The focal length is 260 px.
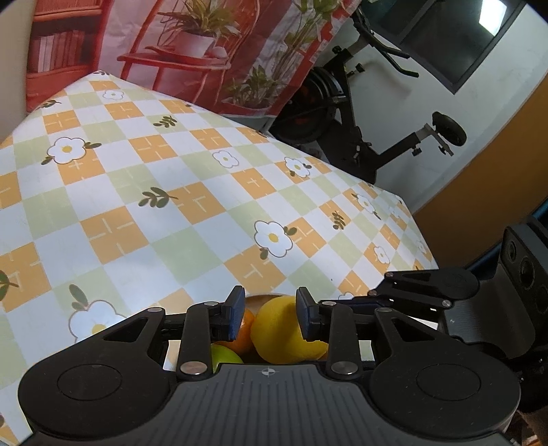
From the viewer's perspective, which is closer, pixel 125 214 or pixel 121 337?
pixel 121 337

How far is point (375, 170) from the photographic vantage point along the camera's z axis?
1.251 meters

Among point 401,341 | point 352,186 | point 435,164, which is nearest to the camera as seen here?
point 401,341

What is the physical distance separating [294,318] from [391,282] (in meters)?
0.098

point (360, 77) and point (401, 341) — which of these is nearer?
point (401, 341)

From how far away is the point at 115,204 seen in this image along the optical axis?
23.8 cm

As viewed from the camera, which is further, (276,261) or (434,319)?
(276,261)

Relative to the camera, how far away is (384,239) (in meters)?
0.481

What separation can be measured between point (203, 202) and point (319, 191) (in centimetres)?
23.9

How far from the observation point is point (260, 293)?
0.881 feet

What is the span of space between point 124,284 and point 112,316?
3.3 centimetres

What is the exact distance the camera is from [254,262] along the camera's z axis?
0.290 meters

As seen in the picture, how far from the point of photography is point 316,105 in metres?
1.260

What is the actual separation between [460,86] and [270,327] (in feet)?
5.306

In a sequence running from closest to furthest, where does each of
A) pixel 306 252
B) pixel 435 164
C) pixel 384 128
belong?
pixel 306 252
pixel 435 164
pixel 384 128

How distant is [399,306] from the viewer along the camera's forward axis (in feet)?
0.583

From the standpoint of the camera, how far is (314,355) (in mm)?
156

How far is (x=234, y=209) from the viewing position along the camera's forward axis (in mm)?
326

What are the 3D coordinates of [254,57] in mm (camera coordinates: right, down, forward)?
(-60, -705, 867)

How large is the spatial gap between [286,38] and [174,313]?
3.651 ft

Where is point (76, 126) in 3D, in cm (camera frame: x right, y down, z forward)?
(-27.2, -14.9, 26.2)

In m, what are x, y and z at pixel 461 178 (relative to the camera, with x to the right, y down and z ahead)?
(0.718, -0.201, 0.747)

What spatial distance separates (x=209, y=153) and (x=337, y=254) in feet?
0.805
